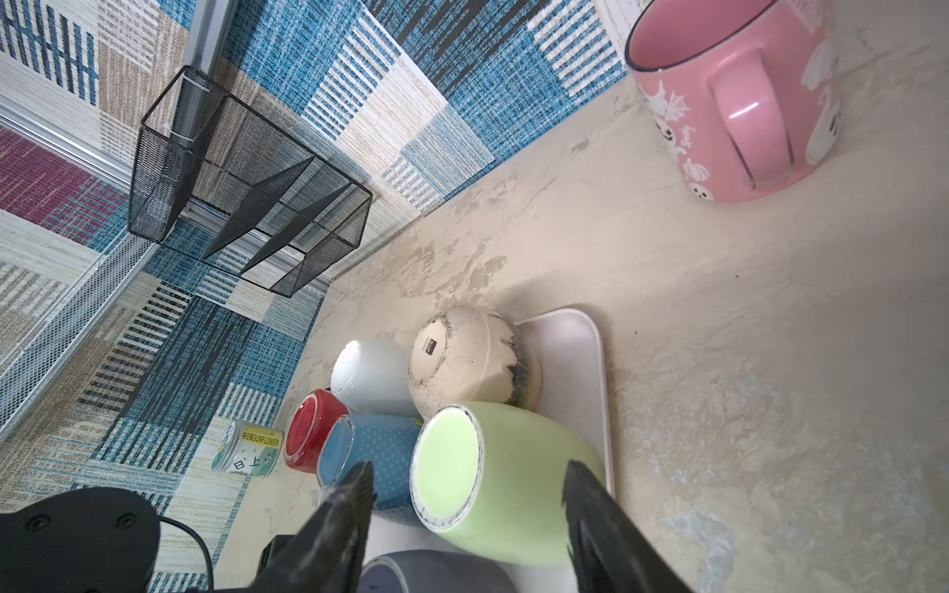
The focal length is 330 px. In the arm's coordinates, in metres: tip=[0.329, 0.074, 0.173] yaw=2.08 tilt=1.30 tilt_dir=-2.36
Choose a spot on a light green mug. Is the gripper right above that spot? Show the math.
Light green mug: pixel (492, 453)
Going straight down, the gripper lands at: (675, 547)
Error right in the image ≈ -0.039 m
Error up in the image ≈ 0.030 m
Image right, in the arm's axes = (cos(yaw), sin(yaw)) = (cos(2.08), sin(2.08)) = (-0.487, 0.873)
Image up, in the arm's axes = (-sin(yaw), cos(yaw)) = (-0.873, -0.487)
Move = error right × image right + error up × image up = -0.039 × (-0.487, 0.873) + 0.030 × (-0.873, -0.487) = (-0.007, -0.049) m
New position = tip + move = (0.329, 0.074) + (-0.007, -0.049) = (0.322, 0.025) m
Length of the move = √((-0.007)² + (-0.049)²) = 0.049 m
Lined up (within 0.02 m)? 0.049 ≥ 0.02, so no
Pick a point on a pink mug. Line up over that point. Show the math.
Pink mug: pixel (733, 64)
Going straight down, the gripper lands at: (675, 547)
Error right in the image ≈ 0.127 m
Error up in the image ≈ 0.155 m
Image right, in the arm's axes = (cos(yaw), sin(yaw)) = (cos(2.08), sin(2.08)) = (-0.487, 0.873)
Image up, in the arm's axes = (-sin(yaw), cos(yaw)) = (-0.873, -0.487)
Move = error right × image right + error up × image up = 0.127 × (-0.487, 0.873) + 0.155 × (-0.873, -0.487) = (-0.197, 0.035) m
New position = tip + move = (0.329, 0.074) + (-0.197, 0.035) = (0.132, 0.109) m
Length of the move = √((-0.197)² + 0.035²) = 0.200 m
Lined up before moving (within 0.02 m)? 0.200 ≥ 0.02, so no
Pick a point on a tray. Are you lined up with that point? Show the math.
Tray: pixel (561, 334)
Going straight down, the gripper lands at: (675, 547)
Error right in the image ≈ -0.036 m
Error up in the image ≈ 0.144 m
Image right, in the arm's axes = (cos(yaw), sin(yaw)) = (cos(2.08), sin(2.08)) = (-0.487, 0.873)
Image up, in the arm's axes = (-sin(yaw), cos(yaw)) = (-0.873, -0.487)
Move = error right × image right + error up × image up = -0.036 × (-0.487, 0.873) + 0.144 × (-0.873, -0.487) = (-0.108, -0.102) m
New position = tip + move = (0.329, 0.074) + (-0.108, -0.102) = (0.221, -0.028) m
Length of the move = √((-0.108)² + (-0.102)²) = 0.149 m
Lined up (within 0.02 m)? 0.149 ≥ 0.02, so no
